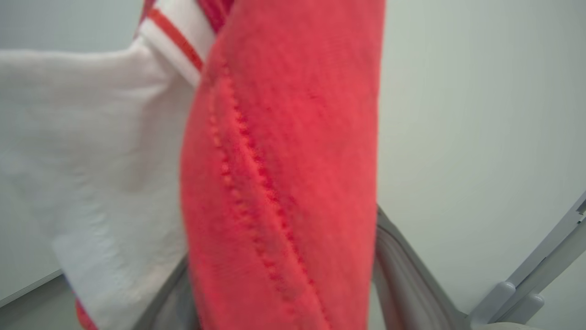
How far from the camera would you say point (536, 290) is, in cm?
50.5 cm

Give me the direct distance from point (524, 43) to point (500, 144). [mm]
200 mm

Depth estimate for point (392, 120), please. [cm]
55.2 cm

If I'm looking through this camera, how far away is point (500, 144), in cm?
46.9 cm

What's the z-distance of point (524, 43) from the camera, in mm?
399 mm

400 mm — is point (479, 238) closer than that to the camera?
no

